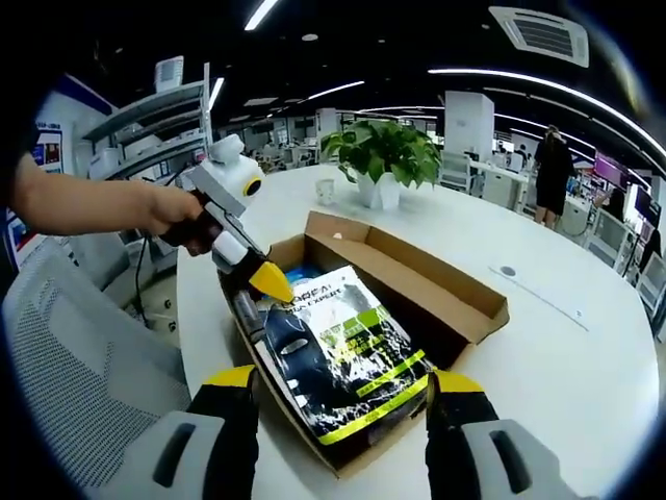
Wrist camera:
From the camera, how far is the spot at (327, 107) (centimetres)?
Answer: 535.7 cm
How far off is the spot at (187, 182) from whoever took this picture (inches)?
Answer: 64.6 in
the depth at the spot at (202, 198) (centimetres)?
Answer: 19.0 cm
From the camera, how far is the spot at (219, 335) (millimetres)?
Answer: 289 mm
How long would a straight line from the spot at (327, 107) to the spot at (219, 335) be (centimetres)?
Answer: 709.3 cm
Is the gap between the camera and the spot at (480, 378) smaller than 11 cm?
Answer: No
